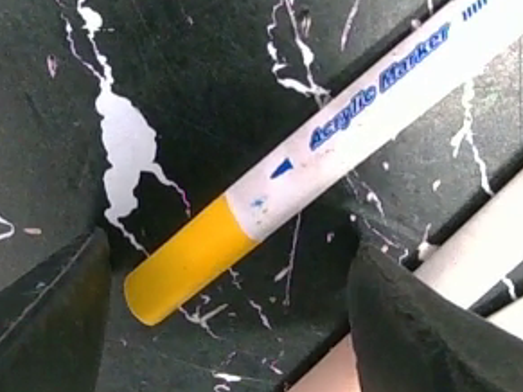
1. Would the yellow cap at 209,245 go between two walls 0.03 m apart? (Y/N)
Y.
